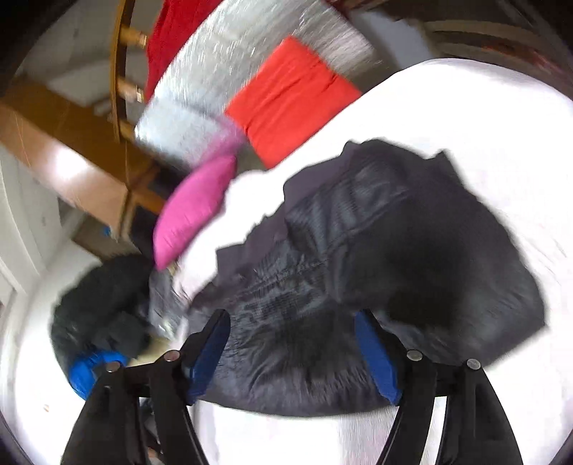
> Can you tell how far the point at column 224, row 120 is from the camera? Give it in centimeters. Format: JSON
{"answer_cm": 79.2}
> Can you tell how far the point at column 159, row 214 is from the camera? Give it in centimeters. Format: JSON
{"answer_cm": 92.3}
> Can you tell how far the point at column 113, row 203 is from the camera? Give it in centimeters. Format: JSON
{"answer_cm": 84.4}
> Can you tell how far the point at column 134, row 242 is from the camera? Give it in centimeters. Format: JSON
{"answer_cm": 91.0}
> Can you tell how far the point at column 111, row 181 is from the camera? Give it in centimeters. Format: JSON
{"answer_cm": 74.7}
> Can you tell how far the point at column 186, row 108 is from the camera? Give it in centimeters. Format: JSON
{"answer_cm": 71.4}
